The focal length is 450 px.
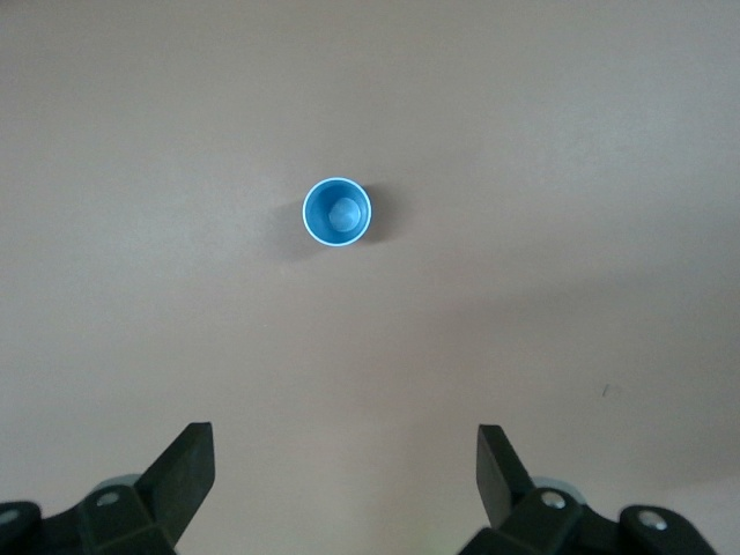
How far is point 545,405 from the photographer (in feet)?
2.144

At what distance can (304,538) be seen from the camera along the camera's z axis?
67.8 cm

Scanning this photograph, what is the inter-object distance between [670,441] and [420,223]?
0.495 meters

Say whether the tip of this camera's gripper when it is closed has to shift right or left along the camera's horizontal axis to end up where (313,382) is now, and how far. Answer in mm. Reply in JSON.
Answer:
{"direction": "left", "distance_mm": 76}

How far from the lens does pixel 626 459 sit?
0.665 m

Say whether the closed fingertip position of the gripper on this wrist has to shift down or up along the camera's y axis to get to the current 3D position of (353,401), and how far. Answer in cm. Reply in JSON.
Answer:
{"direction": "down", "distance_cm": 11.1}

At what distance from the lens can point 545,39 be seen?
0.588 m

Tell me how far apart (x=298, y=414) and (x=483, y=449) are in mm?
552

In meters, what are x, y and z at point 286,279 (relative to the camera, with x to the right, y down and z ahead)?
(-0.122, -0.005, 0.627)

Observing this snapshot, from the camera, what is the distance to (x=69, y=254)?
0.621m

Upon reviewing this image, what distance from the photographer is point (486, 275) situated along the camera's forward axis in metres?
0.628

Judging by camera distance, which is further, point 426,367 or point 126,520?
point 426,367

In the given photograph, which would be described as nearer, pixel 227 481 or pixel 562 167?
pixel 562 167

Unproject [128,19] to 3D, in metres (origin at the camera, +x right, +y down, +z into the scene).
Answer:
(-0.321, -0.345, 0.582)

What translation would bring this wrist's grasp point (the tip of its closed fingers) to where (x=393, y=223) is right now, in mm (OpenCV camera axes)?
(38, -143, 454)

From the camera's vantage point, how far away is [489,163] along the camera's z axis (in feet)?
1.995

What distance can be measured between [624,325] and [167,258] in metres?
0.655

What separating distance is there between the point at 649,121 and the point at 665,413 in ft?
1.373

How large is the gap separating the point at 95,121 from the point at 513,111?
56.4 cm

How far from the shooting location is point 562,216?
2.025ft

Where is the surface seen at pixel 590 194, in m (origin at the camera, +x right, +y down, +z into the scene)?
(0.298, -0.121, 0.614)

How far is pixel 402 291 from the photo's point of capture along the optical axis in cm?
63.0

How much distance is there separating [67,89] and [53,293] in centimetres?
27.8

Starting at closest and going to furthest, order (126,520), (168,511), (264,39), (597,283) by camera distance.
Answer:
(126,520) → (168,511) → (264,39) → (597,283)

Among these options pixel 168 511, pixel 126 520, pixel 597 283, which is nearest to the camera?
pixel 126 520

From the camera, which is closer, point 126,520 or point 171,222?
point 126,520

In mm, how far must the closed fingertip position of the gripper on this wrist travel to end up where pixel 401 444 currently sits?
529
